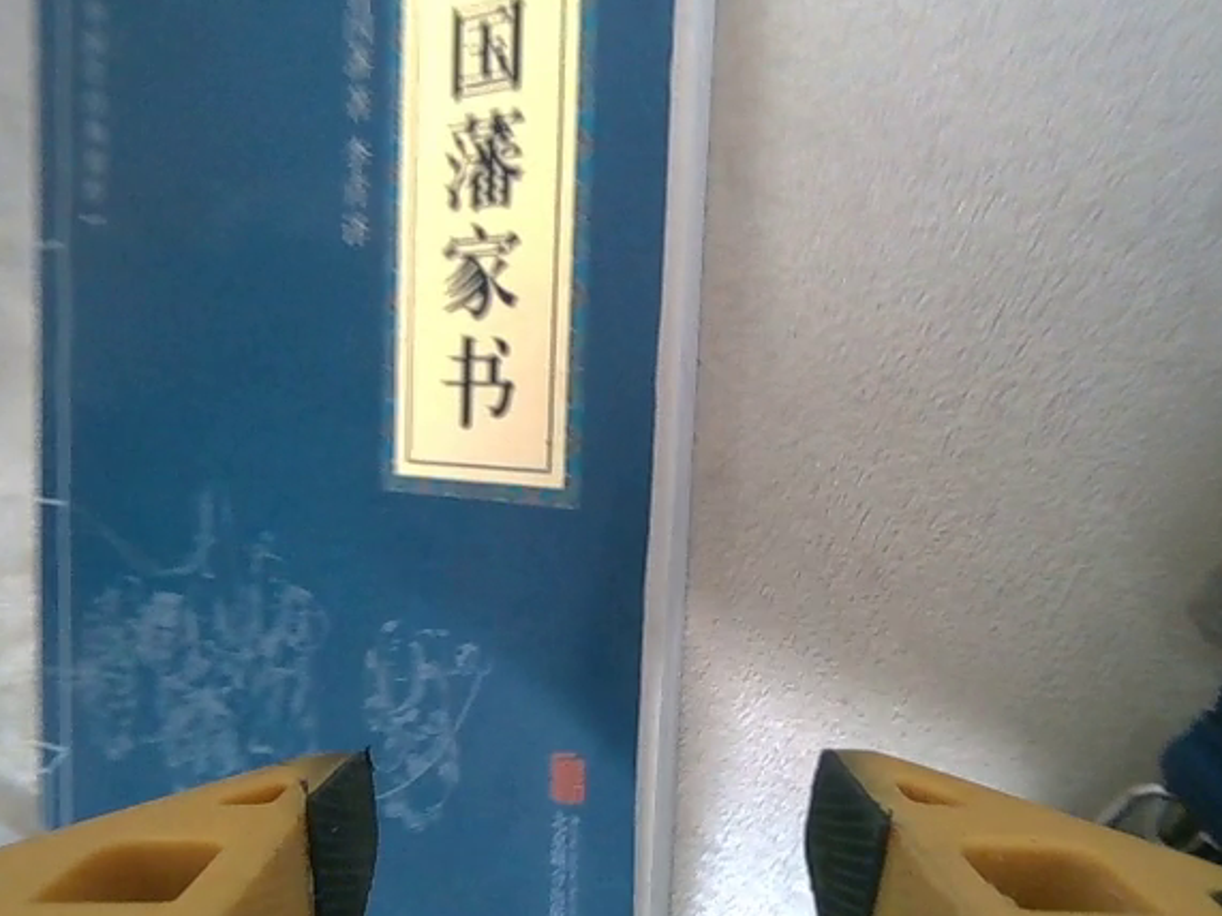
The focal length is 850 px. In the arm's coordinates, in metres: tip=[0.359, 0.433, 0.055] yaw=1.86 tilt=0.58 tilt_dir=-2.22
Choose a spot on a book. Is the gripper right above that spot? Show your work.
Book: at (369, 240)
Where the gripper would land: (659, 728)
Gap right in the picture ≈ -0.045 m
Gap up in the picture ≈ 0.072 m
Picture right, in the arm's axes = (cos(yaw), sin(yaw)) = (cos(1.86), sin(1.86)) = (-0.285, 0.958)
Picture up, in the arm's axes = (-sin(yaw), cos(yaw)) = (-0.958, -0.285)
Move = gap right × picture right + gap up × picture up = -0.045 × (-0.285, 0.958) + 0.072 × (-0.958, -0.285) = (-0.056, -0.064) m
Target = tip + move = (0.359, 0.433) + (-0.056, -0.064) = (0.303, 0.369) m
Length of the move = √((-0.056)² + (-0.064)²) = 0.085 m
Lined up (within 0.02 m)? 0.085 ≥ 0.02, so no
